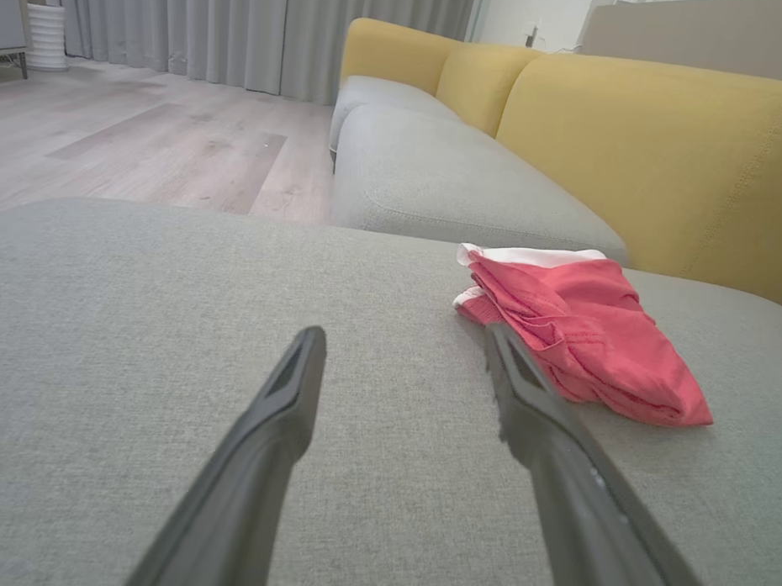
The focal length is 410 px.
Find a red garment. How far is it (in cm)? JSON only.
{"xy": [566, 277], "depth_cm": 30.8}
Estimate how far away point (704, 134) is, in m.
0.73
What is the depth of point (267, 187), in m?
1.57
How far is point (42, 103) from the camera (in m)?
1.88
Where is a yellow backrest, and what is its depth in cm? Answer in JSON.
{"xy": [719, 162], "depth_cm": 69.9}
